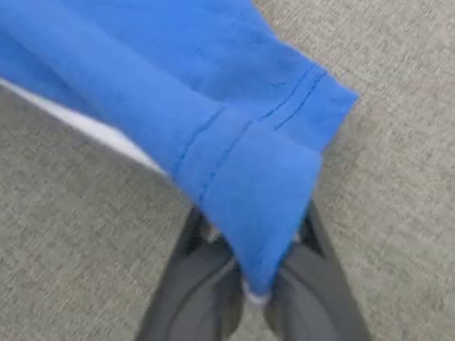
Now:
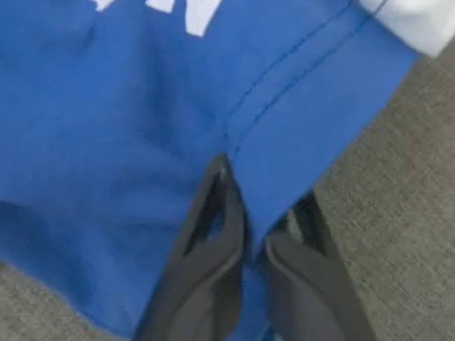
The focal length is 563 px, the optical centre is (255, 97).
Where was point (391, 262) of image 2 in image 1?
out of view
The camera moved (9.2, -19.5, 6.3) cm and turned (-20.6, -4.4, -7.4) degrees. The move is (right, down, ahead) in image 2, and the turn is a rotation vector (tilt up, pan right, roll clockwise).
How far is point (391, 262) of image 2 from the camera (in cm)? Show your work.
In image 1: out of view, so can't triangulate
Estimated depth ≈ 15.3 cm
